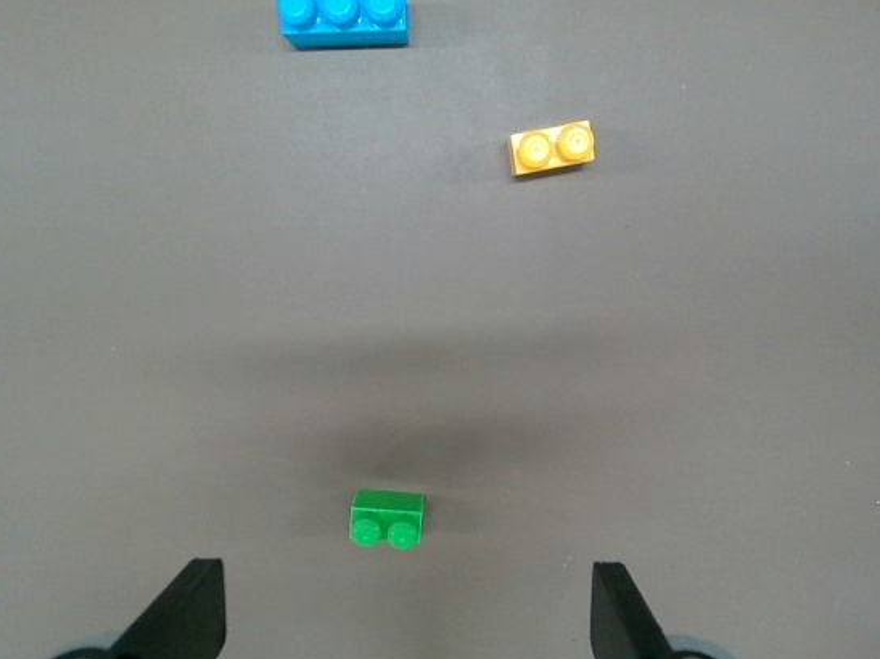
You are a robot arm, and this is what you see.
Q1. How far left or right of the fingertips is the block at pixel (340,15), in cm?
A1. 7.1cm left.

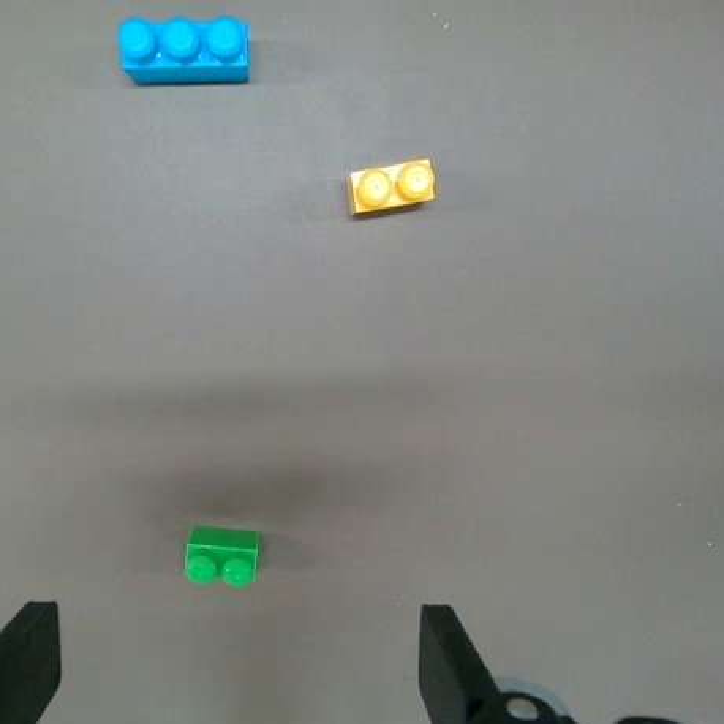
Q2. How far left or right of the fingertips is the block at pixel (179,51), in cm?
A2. 6.5cm left.

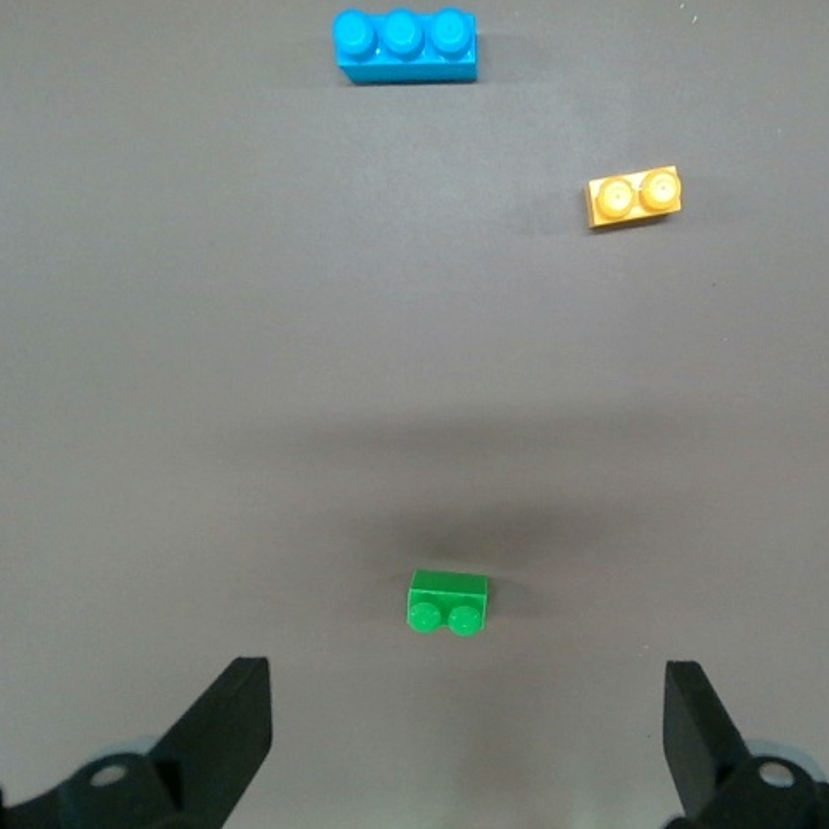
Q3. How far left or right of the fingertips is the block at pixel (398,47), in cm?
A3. 6.7cm left.

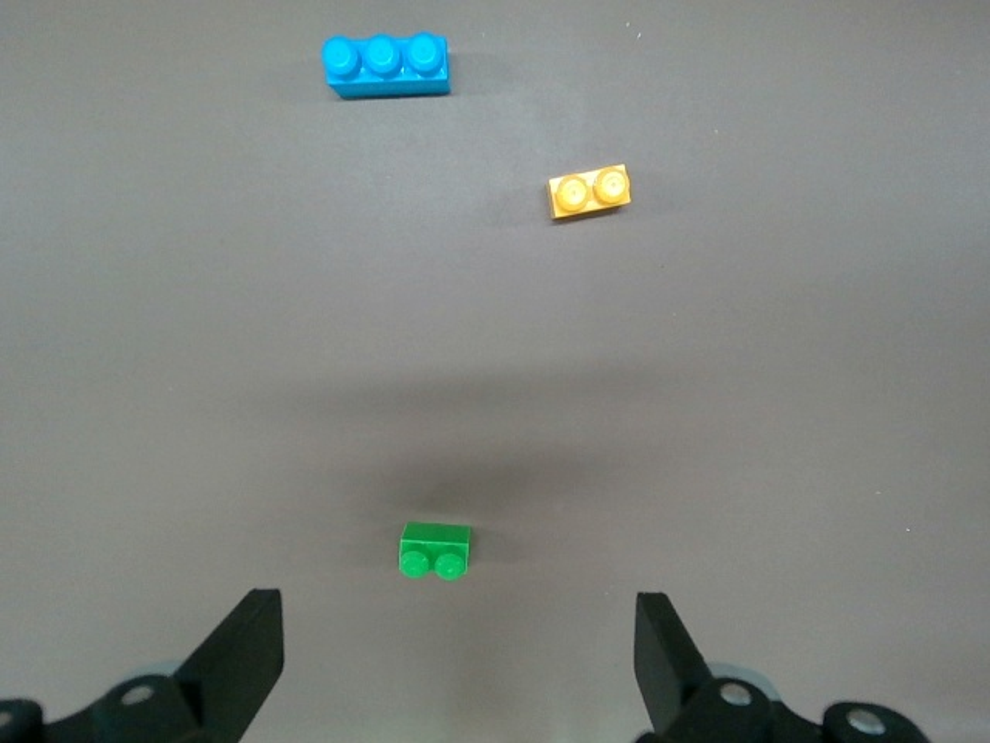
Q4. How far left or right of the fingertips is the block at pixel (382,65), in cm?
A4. 7.9cm left.

